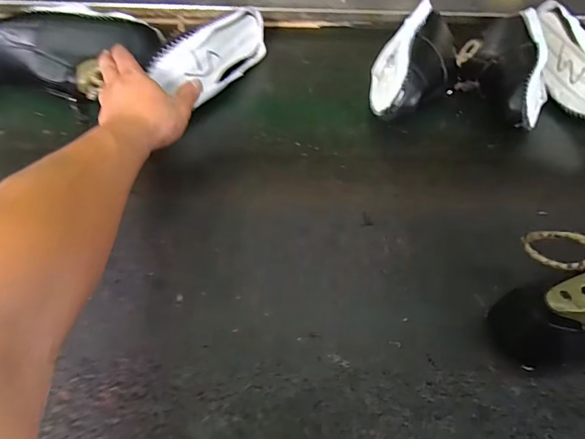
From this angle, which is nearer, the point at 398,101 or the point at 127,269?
the point at 127,269

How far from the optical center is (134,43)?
22.26 inches

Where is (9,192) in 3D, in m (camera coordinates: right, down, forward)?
(-0.163, -0.015, 0.237)

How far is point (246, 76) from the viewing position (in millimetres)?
603

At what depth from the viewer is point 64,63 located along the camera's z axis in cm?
52.4

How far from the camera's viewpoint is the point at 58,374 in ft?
1.072

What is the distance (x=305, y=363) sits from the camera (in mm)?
341

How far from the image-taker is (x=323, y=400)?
1.055 ft

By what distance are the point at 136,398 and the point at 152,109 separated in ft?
0.849

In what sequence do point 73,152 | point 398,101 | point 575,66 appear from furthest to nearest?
point 575,66 > point 398,101 > point 73,152

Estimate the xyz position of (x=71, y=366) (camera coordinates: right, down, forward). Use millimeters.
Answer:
(-180, 119, 331)

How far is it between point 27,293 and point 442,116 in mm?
512

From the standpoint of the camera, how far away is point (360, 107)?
0.554 meters

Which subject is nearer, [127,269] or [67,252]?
[67,252]

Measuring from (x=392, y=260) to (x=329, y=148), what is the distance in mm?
171

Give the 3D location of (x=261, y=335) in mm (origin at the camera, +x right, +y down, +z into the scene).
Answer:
(-27, 101, 355)

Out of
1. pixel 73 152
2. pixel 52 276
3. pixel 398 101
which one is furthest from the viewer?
pixel 398 101

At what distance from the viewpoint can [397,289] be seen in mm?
389

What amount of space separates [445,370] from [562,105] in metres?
0.439

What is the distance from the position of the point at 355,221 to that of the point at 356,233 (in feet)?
0.055

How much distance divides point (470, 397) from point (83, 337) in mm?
325

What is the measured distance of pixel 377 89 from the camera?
55.0 centimetres

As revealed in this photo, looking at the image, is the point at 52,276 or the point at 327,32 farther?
the point at 327,32
